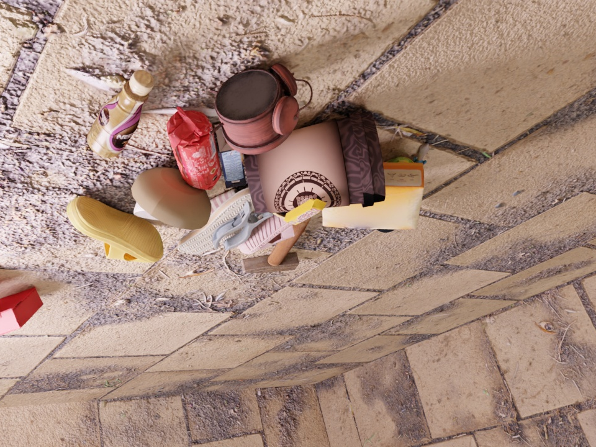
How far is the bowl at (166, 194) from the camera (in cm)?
102.7
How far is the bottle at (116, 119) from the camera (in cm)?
85.6
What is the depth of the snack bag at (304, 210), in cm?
98.7
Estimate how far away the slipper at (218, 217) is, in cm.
124.3
